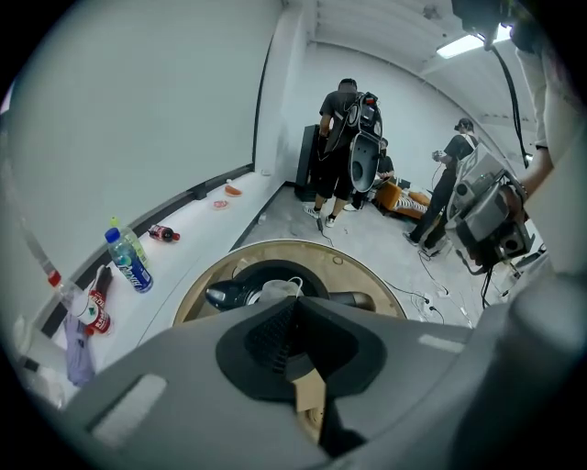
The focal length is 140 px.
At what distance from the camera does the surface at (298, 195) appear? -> Seen from the camera, the surface at (298, 195) lies at a depth of 228 centimetres.
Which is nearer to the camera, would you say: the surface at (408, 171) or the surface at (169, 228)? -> Measured from the camera, the closer of the surface at (408, 171) and the surface at (169, 228) is the surface at (169, 228).
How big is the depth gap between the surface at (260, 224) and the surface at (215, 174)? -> The offset in depth of the surface at (260, 224) relative to the surface at (215, 174) is 54 centimetres.
